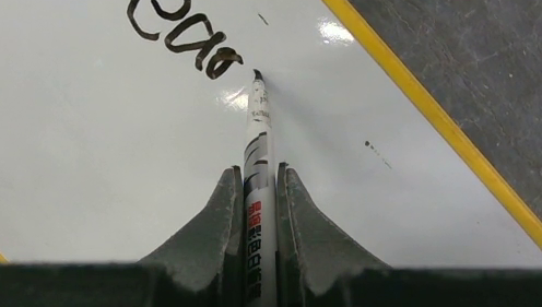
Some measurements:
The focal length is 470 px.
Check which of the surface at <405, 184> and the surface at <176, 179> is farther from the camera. The surface at <176, 179>.
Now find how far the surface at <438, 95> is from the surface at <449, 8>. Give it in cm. About 8.0 centimetres.
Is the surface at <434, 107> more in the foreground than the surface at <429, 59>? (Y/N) Y.
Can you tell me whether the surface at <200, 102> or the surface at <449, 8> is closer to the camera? The surface at <200, 102>.
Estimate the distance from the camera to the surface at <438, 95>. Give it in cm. About 39.9 centimetres.
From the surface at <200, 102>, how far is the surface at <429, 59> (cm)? About 26.3 centimetres.
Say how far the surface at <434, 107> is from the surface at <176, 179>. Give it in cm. About 12.3 centimetres.
